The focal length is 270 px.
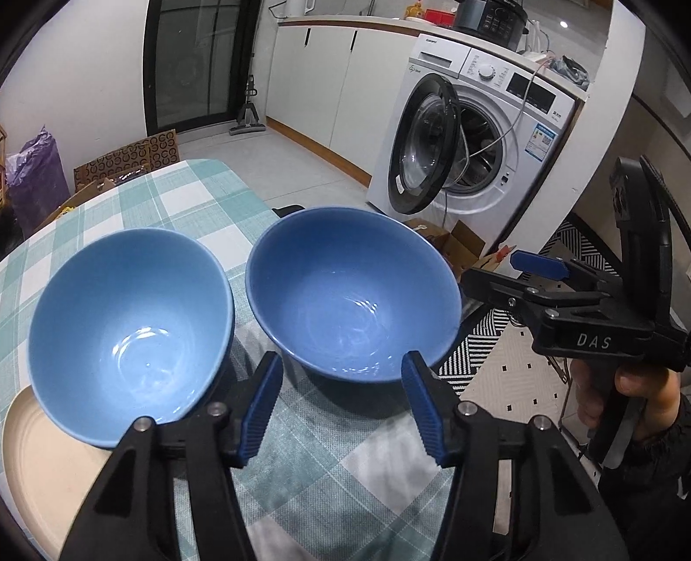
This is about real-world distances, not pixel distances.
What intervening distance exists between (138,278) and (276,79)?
6.167ft

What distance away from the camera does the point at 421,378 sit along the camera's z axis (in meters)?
0.090

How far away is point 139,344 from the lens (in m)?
0.180

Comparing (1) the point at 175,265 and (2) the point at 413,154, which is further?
(2) the point at 413,154

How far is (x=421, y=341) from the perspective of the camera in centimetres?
21.3

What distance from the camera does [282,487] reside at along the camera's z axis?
0.510 ft

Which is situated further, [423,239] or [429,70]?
[429,70]

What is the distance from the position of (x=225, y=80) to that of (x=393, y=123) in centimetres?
129.3

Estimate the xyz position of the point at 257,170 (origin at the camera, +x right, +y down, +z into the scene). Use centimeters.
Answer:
(-46.6, -58.9, 128.4)

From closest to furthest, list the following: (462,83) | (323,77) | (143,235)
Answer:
1. (143,235)
2. (462,83)
3. (323,77)

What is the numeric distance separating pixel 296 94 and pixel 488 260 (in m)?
1.470

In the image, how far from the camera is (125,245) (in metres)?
0.166

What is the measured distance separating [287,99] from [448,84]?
133.0 cm

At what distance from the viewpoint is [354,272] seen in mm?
277

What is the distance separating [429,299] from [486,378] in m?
0.734

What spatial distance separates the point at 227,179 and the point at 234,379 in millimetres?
342

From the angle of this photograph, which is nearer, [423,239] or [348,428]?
[348,428]

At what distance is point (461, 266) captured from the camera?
985 mm

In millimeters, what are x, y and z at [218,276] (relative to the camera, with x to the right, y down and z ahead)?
(-86, -3, 166)

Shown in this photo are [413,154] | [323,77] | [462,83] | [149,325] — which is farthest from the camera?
[323,77]

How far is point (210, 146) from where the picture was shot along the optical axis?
4.617 feet

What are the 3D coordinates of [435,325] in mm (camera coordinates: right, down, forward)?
(75, 37, 212)

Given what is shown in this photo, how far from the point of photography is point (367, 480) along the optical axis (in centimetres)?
17.2
